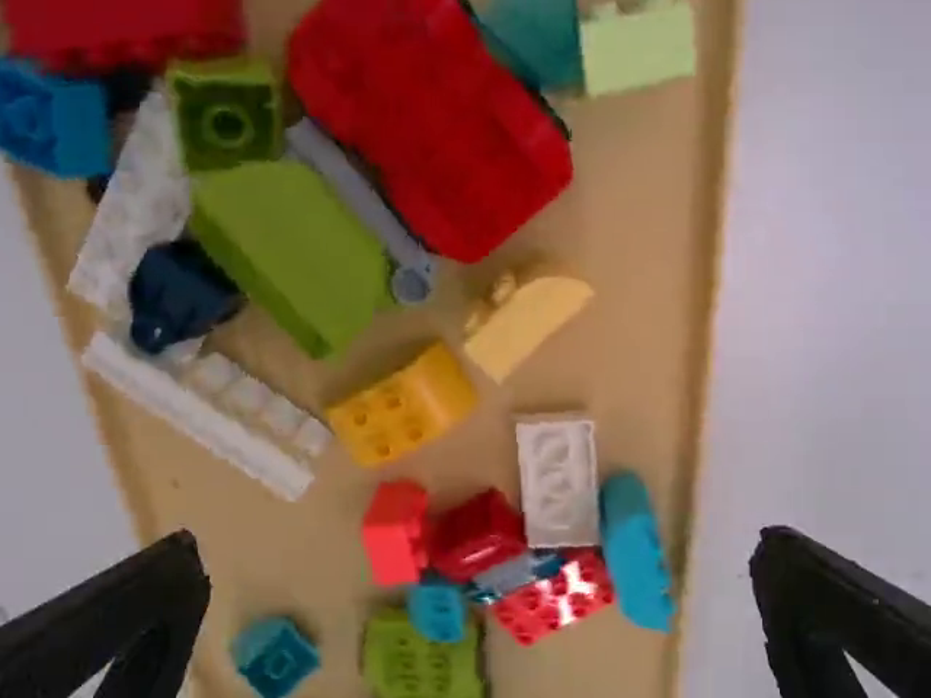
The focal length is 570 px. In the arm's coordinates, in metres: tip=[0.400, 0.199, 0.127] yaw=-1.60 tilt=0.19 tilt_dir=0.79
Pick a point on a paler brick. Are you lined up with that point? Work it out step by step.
Paler brick: at (527, 322)
Spot straight below the gripper: (524, 348)
Error right in the picture ≈ 0.002 m
Error up in the picture ≈ 0.010 m
Picture right, in the arm's axes = (cos(yaw), sin(yaw)) = (cos(-1.60), sin(-1.60)) = (-0.029, -1.000)
Picture up, in the arm's axes = (-sin(yaw), cos(yaw)) = (1.000, -0.029)
Move = error right × picture right + error up × picture up = 0.002 × (-0.029, -1.000) + 0.010 × (1.000, -0.029) = (0.010, -0.002) m
New position = tip + move = (0.400, 0.199) + (0.010, -0.002) = (0.410, 0.197) m
Distance to move = √(0.010² + (-0.002)²) = 0.010 m
Lined up (within 0.02 m)? 0.010 < 0.02, so yes
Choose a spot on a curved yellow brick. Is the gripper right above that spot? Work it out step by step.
Curved yellow brick: at (400, 407)
Spot straight below the gripper: (524, 348)
Error right in the picture ≈ -0.049 m
Error up in the picture ≈ -0.030 m
Picture right, in the arm's axes = (cos(yaw), sin(yaw)) = (cos(-1.60), sin(-1.60)) = (-0.029, -1.000)
Picture up, in the arm's axes = (-sin(yaw), cos(yaw)) = (1.000, -0.029)
Move = error right × picture right + error up × picture up = -0.049 × (-0.029, -1.000) + (-0.030) × (1.000, -0.029) = (-0.029, 0.050) m
New position = tip + move = (0.400, 0.199) + (-0.029, 0.050) = (0.371, 0.249) m
Distance to move = √((-0.029)² + 0.050²) = 0.058 m
Lined up (within 0.02 m)? 0.058 ≥ 0.02, so no
